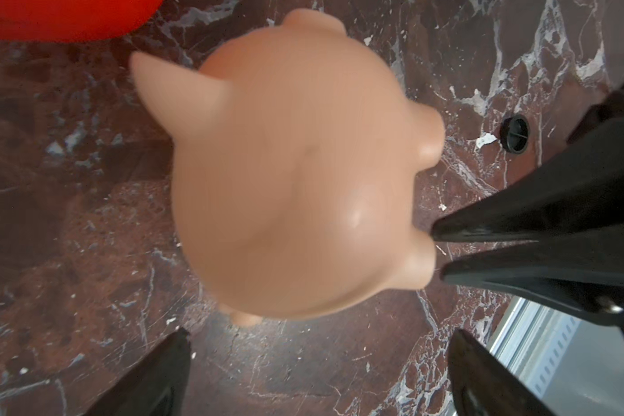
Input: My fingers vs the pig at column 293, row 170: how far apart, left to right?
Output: 0.7 cm left
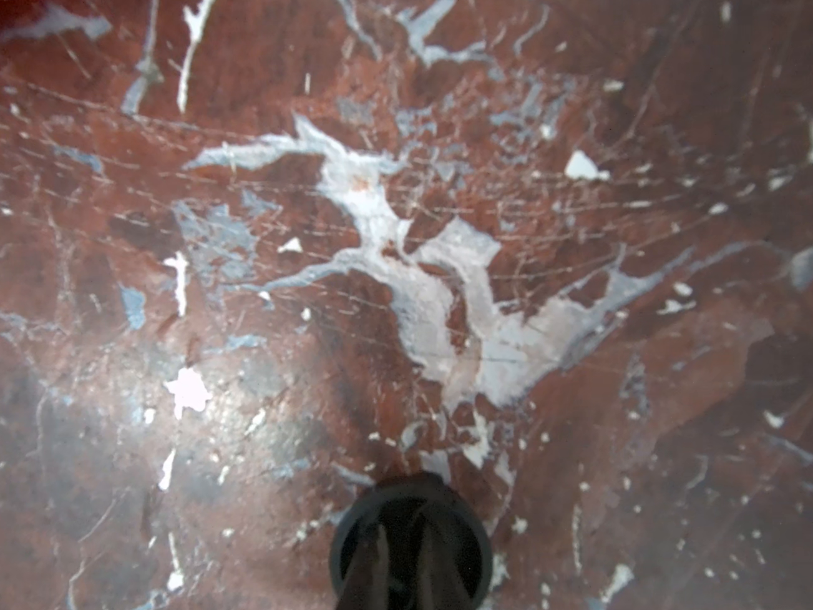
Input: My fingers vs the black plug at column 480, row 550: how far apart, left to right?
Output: 1.7 cm right
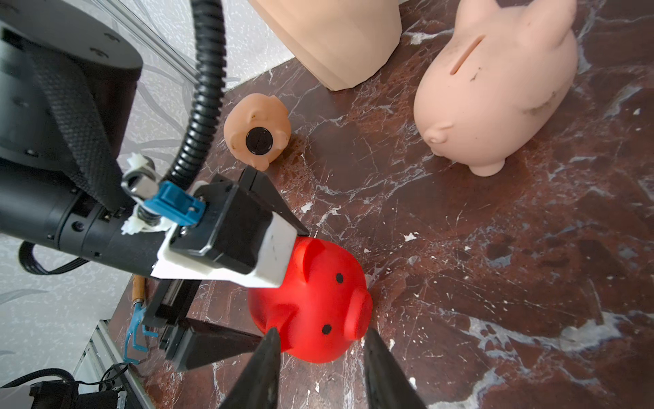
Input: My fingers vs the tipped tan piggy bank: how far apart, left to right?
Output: 10.9 cm left
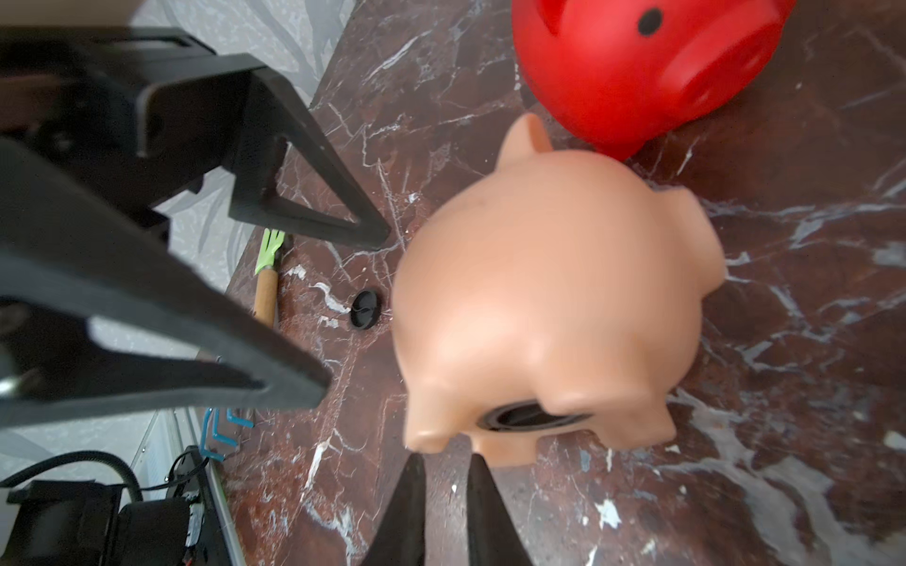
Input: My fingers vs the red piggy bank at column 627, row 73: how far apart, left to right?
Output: 7.0 cm right
